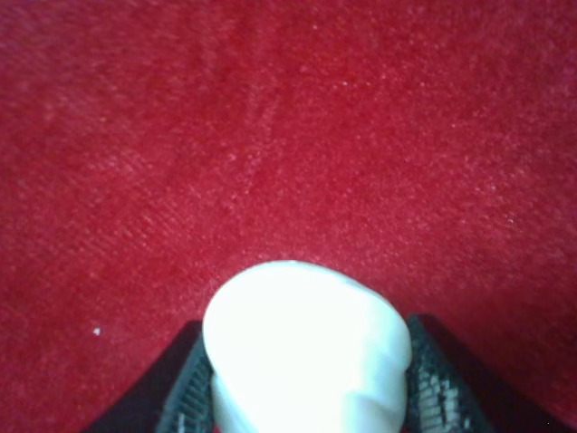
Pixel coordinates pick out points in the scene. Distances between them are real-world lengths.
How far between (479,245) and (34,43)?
0.464ft

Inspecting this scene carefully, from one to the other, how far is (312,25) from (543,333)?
120 mm

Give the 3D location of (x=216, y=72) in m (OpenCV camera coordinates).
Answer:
(-0.020, -0.041, 0.154)

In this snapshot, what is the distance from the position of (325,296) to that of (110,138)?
8.6cm

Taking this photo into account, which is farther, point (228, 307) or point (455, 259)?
point (455, 259)

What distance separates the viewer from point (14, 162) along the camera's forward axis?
161 mm

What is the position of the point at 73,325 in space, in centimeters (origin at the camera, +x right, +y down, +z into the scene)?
(-6.8, 3.5, 17.5)

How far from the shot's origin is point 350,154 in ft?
0.53

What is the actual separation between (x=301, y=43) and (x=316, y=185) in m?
0.04

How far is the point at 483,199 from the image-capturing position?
0.17 metres

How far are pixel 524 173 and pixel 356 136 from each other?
0.169 ft

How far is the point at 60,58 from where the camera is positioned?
15.3 centimetres

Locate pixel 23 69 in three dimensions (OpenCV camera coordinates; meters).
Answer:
(-0.074, -0.041, 0.154)

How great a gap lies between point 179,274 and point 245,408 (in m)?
0.07

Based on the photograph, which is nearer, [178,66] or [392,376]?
[392,376]

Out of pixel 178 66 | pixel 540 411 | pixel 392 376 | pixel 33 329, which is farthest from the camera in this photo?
pixel 33 329

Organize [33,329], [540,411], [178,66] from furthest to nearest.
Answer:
1. [33,329]
2. [178,66]
3. [540,411]

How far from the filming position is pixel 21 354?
0.18 metres

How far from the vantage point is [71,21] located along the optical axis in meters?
0.15

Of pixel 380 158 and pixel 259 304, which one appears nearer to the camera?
pixel 259 304

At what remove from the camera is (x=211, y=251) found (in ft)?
0.55

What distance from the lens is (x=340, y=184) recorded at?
163 millimetres

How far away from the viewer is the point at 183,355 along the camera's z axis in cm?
9.9
